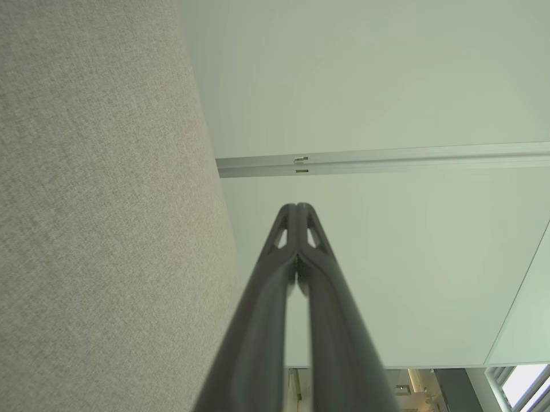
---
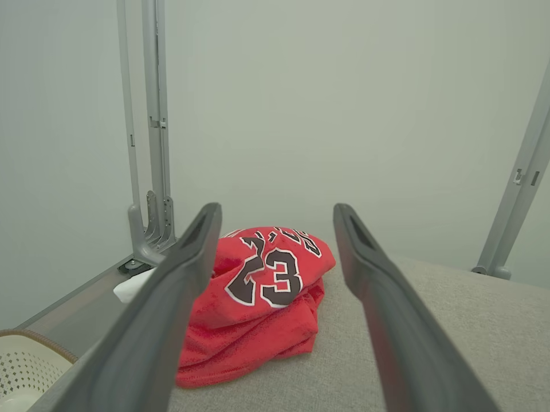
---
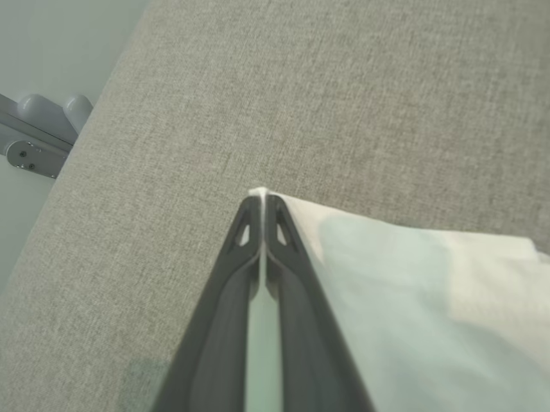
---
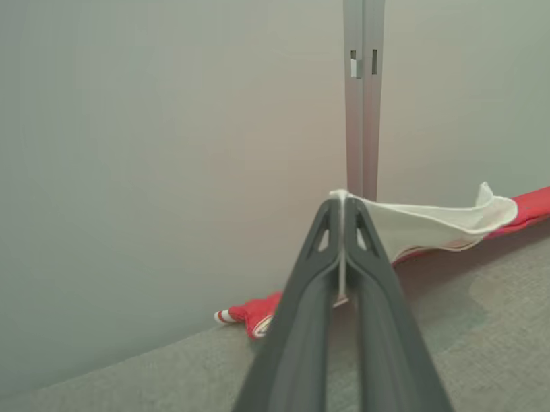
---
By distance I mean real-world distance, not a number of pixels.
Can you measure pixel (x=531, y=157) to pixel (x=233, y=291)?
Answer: 648 millimetres
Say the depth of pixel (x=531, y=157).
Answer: 614 millimetres
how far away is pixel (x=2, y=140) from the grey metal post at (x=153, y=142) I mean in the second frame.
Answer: 454 millimetres
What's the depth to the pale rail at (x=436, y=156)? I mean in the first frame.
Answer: 697 millimetres
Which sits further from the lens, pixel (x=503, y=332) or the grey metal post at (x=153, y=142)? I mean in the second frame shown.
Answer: the grey metal post at (x=153, y=142)
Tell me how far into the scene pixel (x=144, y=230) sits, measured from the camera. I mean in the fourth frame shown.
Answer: 436 millimetres
